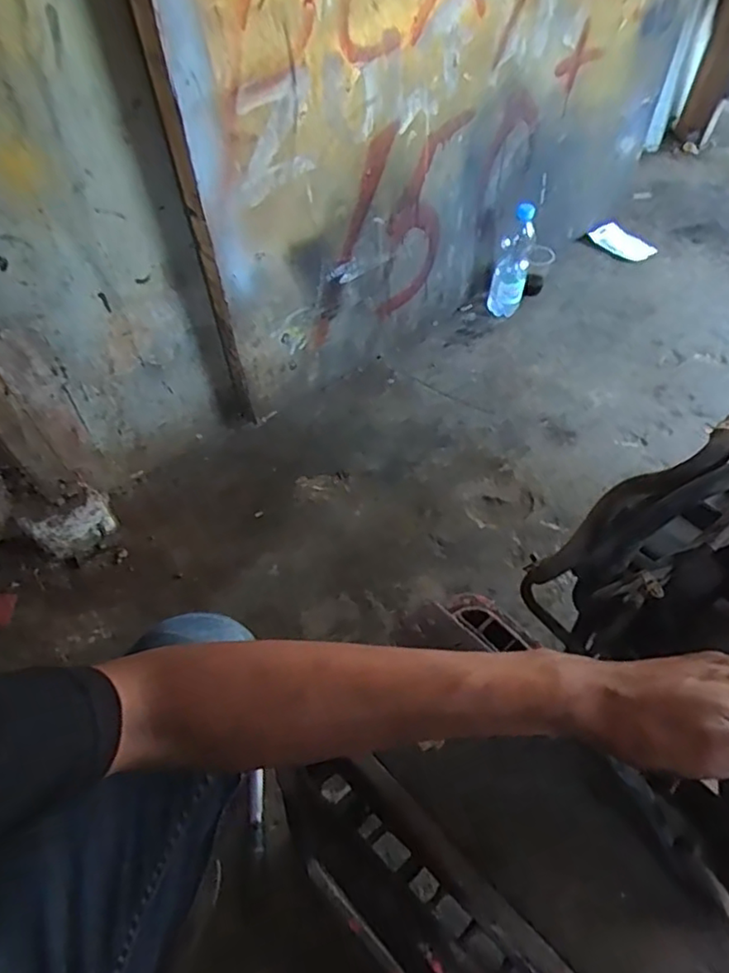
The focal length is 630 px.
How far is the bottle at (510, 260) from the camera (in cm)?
136.1
